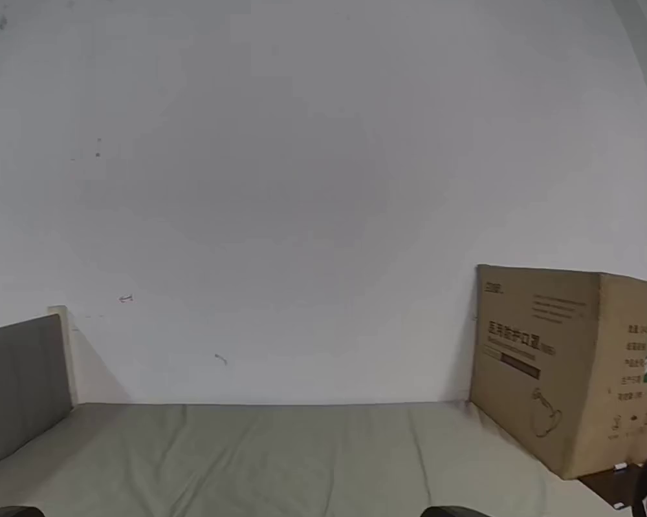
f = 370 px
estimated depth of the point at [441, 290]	1.29m
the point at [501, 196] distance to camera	1.33m
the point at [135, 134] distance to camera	1.17m
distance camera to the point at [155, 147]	1.18m
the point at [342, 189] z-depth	1.26m
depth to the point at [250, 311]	1.20m
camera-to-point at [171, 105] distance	1.19m
